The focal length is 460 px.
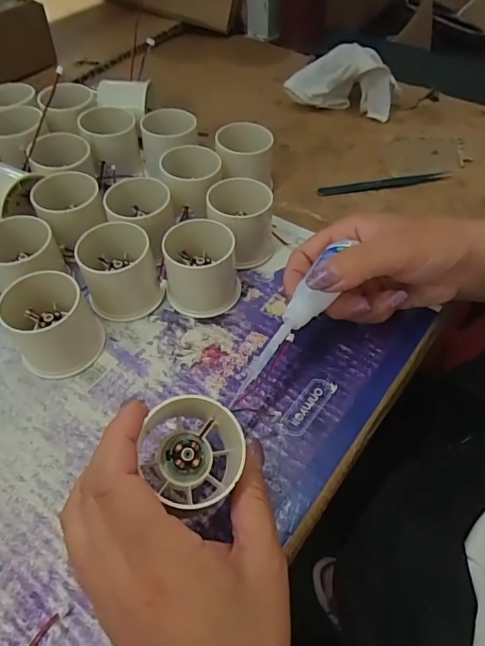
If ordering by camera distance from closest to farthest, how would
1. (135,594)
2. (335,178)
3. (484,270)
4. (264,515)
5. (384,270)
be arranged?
(135,594) → (264,515) → (384,270) → (484,270) → (335,178)

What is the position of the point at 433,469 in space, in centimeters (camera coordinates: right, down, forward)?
(14.0, 10.8, 33.8)

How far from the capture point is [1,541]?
24.8 centimetres

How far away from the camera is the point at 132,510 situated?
182 mm

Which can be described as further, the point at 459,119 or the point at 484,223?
the point at 459,119

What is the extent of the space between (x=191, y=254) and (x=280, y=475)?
0.580ft

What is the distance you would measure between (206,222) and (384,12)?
0.95m

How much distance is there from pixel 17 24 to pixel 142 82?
20.5cm

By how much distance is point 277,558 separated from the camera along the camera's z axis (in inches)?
7.94

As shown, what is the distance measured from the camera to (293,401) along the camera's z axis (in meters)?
0.30

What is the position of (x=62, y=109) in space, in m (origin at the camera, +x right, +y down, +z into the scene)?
(-0.166, -0.196, 0.423)

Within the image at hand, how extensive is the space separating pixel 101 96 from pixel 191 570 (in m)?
0.42

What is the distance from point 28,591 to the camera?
233mm

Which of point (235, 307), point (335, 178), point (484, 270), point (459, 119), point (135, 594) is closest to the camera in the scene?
point (135, 594)

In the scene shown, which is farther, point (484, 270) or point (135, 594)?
point (484, 270)

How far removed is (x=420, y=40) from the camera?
989mm

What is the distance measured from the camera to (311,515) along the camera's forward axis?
258 mm

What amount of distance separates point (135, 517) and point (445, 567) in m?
0.24

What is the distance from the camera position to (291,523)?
0.828 feet

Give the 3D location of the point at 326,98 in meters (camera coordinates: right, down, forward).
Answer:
(0.093, -0.249, 0.510)

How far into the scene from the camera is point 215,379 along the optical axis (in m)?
0.31

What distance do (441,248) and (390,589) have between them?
0.23 metres
